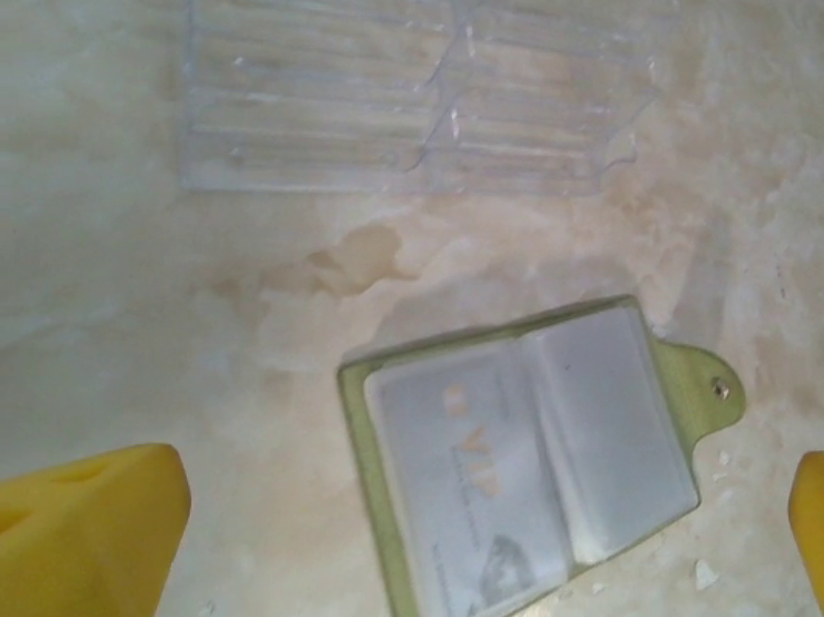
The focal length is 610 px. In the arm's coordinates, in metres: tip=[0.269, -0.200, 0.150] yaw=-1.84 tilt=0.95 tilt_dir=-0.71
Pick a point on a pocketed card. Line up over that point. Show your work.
Pocketed card: pixel (463, 477)
Going straight down, the gripper lands at: (275, 484)
Offset right in the image ≈ 0.065 m
Offset up in the image ≈ 0.004 m
Image right, in the arm's axes = (cos(yaw), sin(yaw)) = (cos(-1.84), sin(-1.84)) = (-0.266, -0.964)
Image up, in the arm's axes = (-sin(yaw), cos(yaw)) = (0.964, -0.266)
Move = offset right × image right + offset up × image up = 0.065 × (-0.266, -0.964) + 0.004 × (0.964, -0.266) = (-0.013, -0.064) m
Target = tip + move = (0.269, -0.200) + (-0.013, -0.064) = (0.256, -0.264) m
Distance to move = √((-0.013)² + (-0.064)²) = 0.065 m
Lined up before moving (within 0.02 m)? 0.065 ≥ 0.02, so no
